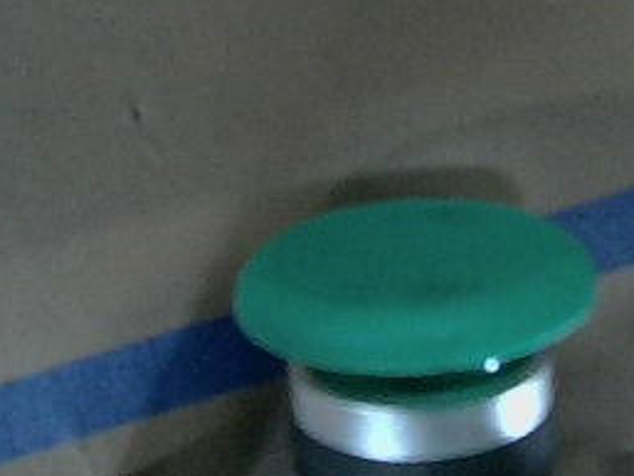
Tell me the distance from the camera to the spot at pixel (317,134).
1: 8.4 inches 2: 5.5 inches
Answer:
2
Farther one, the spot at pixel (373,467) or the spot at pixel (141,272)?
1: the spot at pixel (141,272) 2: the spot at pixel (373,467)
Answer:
1
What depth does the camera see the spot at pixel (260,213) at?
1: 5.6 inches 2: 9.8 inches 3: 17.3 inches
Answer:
1
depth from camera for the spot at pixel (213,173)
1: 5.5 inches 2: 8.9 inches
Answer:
1
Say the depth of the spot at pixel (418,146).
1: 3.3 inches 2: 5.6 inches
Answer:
2
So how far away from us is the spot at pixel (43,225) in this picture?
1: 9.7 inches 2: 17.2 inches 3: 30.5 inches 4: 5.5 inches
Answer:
4
